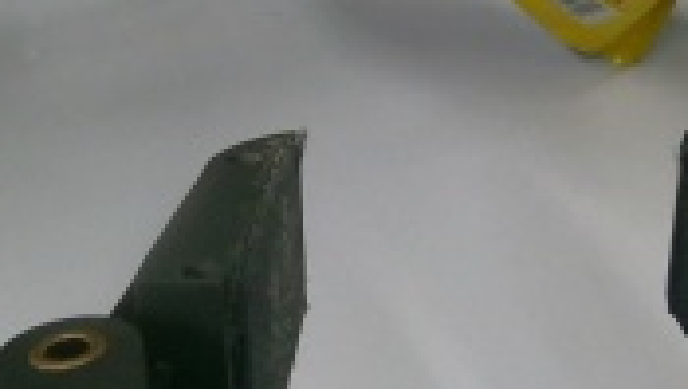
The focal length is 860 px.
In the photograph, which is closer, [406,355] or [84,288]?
[406,355]

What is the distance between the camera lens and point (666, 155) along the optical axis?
0.722ft

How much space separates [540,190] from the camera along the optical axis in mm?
222

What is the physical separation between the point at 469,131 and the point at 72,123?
125 mm

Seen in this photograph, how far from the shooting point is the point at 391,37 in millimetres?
268

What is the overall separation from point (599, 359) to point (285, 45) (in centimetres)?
14.3

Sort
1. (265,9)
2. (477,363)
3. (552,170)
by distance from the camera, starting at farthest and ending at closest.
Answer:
(265,9)
(552,170)
(477,363)

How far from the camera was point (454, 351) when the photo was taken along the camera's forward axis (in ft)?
0.660

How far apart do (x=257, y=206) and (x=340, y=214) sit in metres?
0.145

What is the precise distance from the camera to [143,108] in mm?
273

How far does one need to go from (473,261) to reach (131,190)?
0.103 meters

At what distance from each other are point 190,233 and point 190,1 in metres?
0.230

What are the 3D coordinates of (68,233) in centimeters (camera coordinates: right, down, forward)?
(-7.6, 1.1, 24.8)

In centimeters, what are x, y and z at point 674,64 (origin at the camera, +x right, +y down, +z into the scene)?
(9.5, -3.7, 23.7)

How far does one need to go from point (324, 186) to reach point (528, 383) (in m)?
0.080

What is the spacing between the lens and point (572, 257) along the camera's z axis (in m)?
0.209

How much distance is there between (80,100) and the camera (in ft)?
0.918

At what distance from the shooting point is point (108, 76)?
11.18 inches

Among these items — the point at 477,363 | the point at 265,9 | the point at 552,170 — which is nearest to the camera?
the point at 477,363

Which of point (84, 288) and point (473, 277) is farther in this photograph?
point (84, 288)

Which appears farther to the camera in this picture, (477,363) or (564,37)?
(564,37)

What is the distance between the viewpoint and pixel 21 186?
0.863 ft

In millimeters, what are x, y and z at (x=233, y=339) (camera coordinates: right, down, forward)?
(-9, 12, 75)
